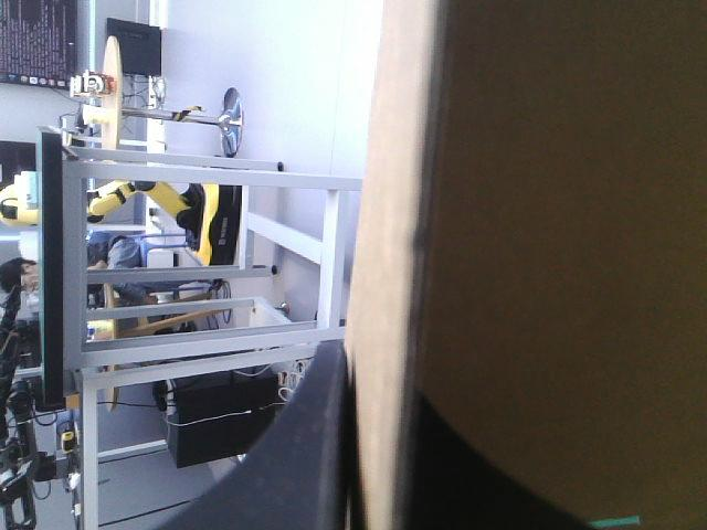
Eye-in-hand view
camera-to-point at (22, 494) distance (feet) ... 7
the point at (313, 82) z-depth (feet) ... 8
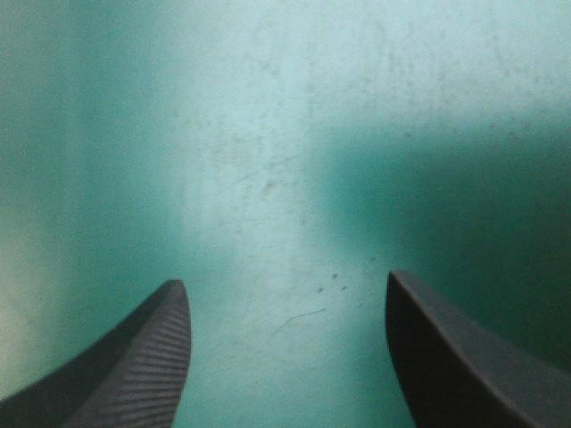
camera-to-point at (336, 25) distance (feet) ... 1
the point at (264, 257) z-depth (feet) ... 1
